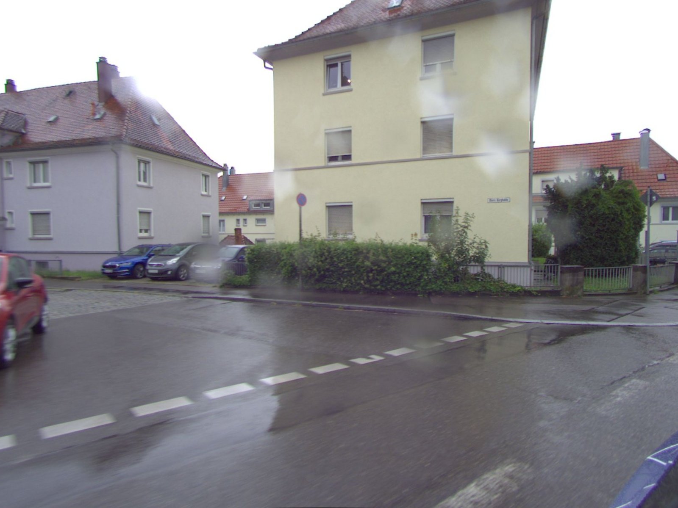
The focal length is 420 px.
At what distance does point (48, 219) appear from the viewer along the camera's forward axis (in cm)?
2237

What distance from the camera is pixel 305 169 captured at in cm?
1693

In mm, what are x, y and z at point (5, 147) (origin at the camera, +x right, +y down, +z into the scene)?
(-18535, -5705, 22608)

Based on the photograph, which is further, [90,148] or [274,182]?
[90,148]

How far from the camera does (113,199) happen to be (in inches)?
832

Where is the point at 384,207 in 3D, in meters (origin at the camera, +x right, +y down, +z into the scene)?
(1.67, -1.68, 15.73)

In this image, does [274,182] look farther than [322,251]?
Yes

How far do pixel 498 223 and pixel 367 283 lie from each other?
204 inches

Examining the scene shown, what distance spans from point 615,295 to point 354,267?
7.54 metres

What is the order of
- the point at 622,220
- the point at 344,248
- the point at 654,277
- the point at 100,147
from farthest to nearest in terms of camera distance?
the point at 100,147 > the point at 622,220 > the point at 654,277 > the point at 344,248

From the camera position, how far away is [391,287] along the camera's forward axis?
12.4 m

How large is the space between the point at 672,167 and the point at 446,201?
29099 mm

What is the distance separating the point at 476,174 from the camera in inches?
568

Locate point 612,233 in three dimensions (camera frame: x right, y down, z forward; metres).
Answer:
(11.01, -0.79, 17.41)

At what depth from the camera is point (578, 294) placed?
1239 cm

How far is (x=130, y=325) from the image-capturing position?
7983mm

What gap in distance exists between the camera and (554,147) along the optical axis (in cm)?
3894

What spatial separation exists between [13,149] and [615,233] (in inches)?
1156

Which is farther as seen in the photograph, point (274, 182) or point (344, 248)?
point (274, 182)

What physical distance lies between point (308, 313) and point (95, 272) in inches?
555

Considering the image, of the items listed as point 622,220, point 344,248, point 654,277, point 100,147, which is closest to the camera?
point 344,248

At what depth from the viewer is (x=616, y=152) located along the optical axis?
36177 mm

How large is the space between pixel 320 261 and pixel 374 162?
16.5 ft
